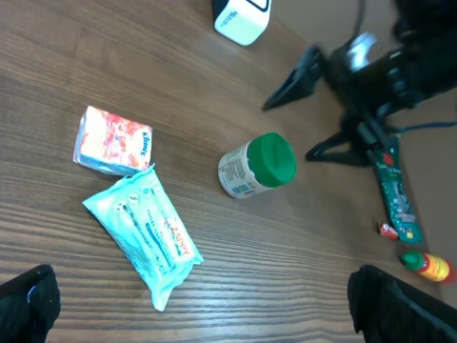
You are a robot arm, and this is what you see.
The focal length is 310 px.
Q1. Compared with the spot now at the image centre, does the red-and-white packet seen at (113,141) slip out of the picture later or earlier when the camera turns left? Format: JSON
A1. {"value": "later"}

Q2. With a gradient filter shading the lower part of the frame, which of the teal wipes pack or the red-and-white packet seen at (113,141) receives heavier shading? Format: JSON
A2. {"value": "the teal wipes pack"}

